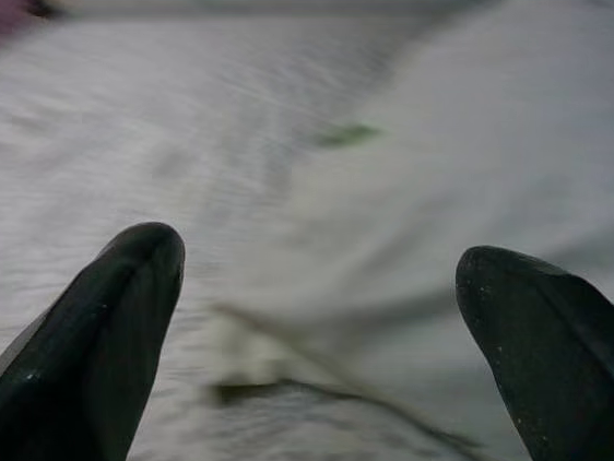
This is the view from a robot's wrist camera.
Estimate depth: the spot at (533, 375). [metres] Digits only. 0.076
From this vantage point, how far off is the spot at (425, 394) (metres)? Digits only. 0.233
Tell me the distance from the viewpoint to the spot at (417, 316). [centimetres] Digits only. 22.7
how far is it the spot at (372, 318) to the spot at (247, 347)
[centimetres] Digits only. 9.3
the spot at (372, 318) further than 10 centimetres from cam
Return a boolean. true
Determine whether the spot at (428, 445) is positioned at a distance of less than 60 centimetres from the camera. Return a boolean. true
